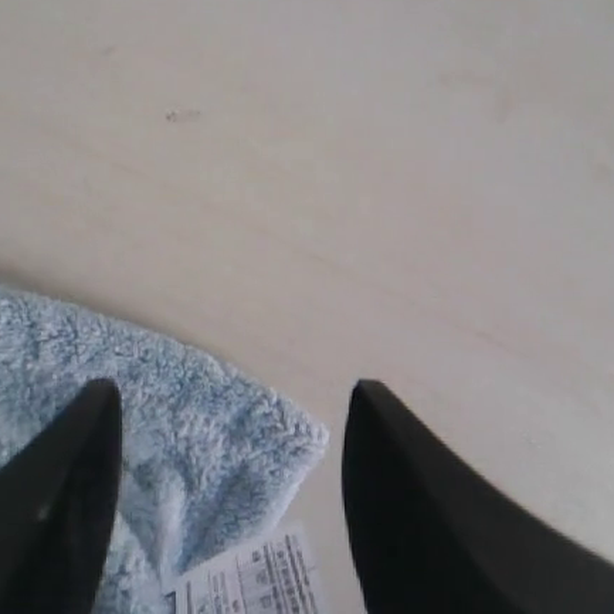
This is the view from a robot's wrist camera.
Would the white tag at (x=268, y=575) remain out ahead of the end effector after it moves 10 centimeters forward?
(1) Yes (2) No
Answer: 2
